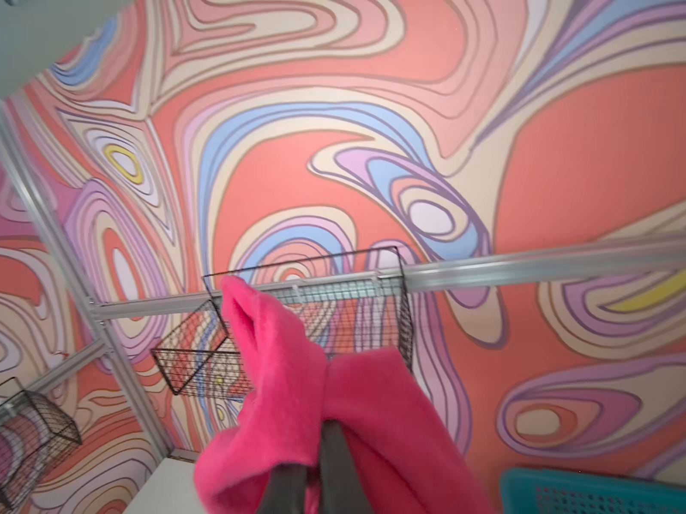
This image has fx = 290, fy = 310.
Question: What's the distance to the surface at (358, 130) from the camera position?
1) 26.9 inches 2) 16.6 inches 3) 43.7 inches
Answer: 2) 16.6 inches

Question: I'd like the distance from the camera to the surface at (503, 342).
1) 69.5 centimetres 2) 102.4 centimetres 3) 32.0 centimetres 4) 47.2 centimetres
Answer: 4) 47.2 centimetres

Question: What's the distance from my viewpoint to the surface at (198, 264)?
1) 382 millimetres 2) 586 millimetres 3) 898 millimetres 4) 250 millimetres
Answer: 2) 586 millimetres

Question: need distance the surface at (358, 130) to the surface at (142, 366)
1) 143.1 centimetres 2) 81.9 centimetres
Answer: 2) 81.9 centimetres

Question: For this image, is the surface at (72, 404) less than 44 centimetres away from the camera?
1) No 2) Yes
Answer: 1) No

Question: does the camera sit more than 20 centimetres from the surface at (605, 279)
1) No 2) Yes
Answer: 2) Yes

